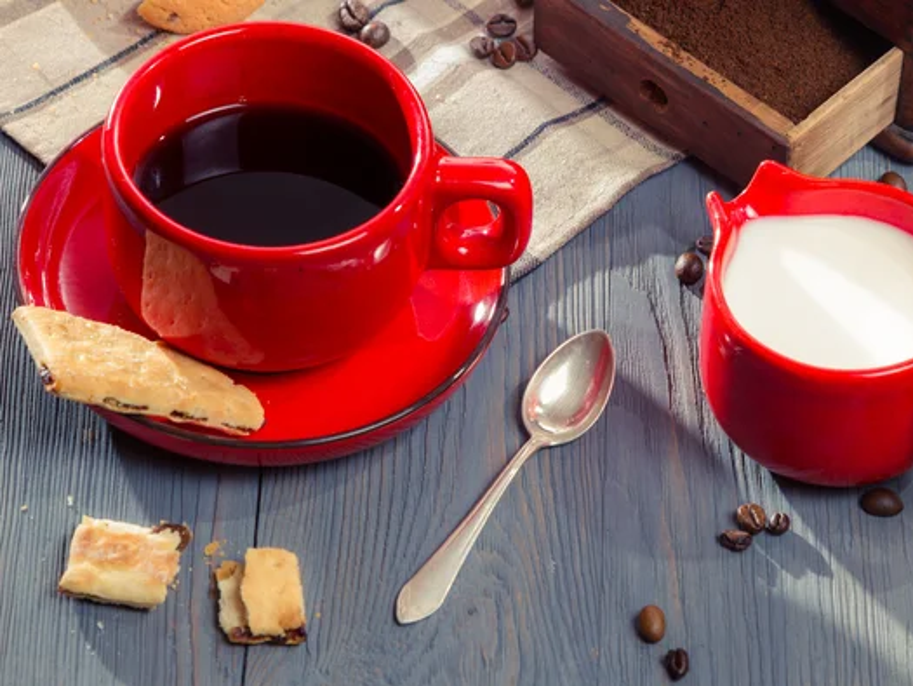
the biscuit piece at (133, 373) length estimate (centimeters): 7.6
the black coffee at (270, 176) span (centimeters): 7.8
the red coffee cup at (315, 274) - width (centimeters): 9.6
width of the spoon bowl at (569, 389) in scene (centimeters): 2.4
point-to-point distance the silver teaspoon at (548, 425)–the red saucer at (286, 397) (centimeters): 8.2
the red saucer at (286, 397) span across (centimeters): 13.5
